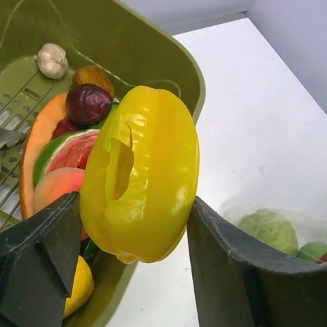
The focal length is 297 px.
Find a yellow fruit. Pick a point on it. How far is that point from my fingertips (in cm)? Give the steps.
Where the fingertips would meet: pixel (134, 199), depth ≈ 14.9 cm
Yellow fruit: pixel (140, 173), depth ≈ 12.8 cm
Forward = object depth − fingertip depth = 12.8 − 14.9 = -2.1 cm
Right of the fingertips ≈ 0.3 cm
Down from the fingertips ≈ -1.3 cm
Distance = √(forward² + right² + down²) = √((-2.1)² + 0.3² + (-1.3)²) = 2.5 cm
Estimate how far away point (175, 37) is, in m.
0.656
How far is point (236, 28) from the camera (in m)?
0.766
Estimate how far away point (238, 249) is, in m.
0.079
